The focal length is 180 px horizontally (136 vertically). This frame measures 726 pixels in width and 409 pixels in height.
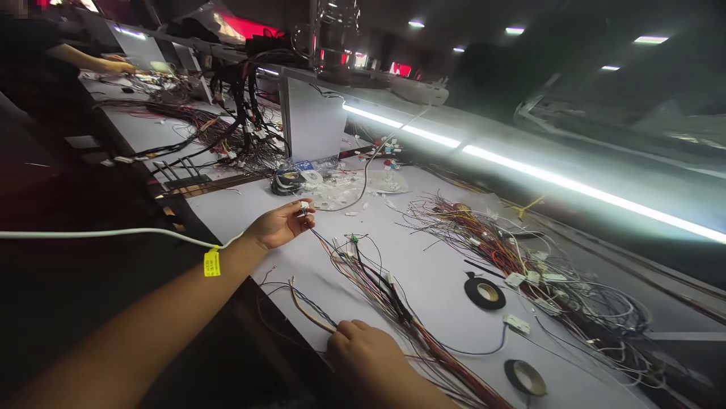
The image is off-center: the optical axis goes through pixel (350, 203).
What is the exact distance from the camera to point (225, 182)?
55.4 cm

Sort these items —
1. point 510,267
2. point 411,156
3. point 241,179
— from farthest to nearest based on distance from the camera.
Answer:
point 411,156 → point 241,179 → point 510,267

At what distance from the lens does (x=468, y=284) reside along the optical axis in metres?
0.392

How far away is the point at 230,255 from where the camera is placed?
0.894ft

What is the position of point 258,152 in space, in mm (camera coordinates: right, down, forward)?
(-345, -253, 671)

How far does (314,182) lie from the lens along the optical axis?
57.6 cm

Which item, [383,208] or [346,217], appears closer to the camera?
[346,217]

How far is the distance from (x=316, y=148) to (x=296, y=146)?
9.1 centimetres

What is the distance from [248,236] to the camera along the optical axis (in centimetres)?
29.9

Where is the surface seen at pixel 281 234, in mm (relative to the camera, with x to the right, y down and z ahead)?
(-126, 75, 324)

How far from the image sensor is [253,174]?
23.52 inches

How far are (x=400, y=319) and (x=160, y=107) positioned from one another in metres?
1.474

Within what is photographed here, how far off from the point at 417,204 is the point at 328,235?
0.339 m

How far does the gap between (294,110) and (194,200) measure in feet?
1.366

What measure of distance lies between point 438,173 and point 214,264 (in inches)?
35.02

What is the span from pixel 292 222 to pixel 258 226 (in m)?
0.066

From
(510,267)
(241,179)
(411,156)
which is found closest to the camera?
(510,267)

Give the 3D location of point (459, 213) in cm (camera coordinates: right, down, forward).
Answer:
(33.3, 4.5, 54.8)

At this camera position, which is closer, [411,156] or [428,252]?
[428,252]

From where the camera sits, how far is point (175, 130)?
73.4 cm

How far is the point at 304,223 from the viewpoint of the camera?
367mm

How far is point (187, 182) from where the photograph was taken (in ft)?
1.707
